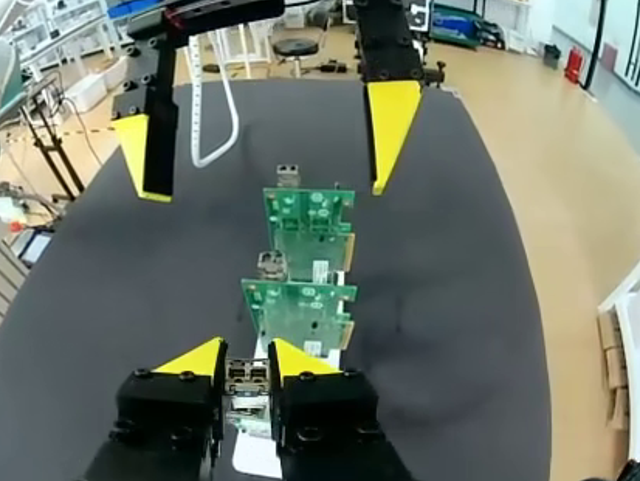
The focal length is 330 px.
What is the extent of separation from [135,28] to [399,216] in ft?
1.15

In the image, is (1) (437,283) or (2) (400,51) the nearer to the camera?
(2) (400,51)

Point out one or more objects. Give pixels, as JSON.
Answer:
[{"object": "module", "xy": [244, 385]}]

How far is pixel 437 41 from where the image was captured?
3.00 meters

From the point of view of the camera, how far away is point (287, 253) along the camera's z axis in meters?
0.29

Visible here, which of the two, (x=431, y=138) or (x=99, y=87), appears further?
(x=99, y=87)

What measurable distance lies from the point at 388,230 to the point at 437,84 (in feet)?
7.59

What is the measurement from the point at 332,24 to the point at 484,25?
1.88 metres

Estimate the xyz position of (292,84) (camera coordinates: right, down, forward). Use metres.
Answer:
(-0.050, -0.333, 0.646)

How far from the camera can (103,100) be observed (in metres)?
2.44

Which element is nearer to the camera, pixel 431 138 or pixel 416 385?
pixel 416 385

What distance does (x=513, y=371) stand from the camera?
27.4 cm

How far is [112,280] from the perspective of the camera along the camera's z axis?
34.5 centimetres

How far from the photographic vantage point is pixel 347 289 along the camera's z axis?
182mm

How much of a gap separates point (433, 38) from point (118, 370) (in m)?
3.87

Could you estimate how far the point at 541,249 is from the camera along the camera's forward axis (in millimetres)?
1281

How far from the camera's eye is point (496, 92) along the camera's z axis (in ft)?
7.34

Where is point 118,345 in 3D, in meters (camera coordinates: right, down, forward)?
(-0.211, 0.117, 0.292)
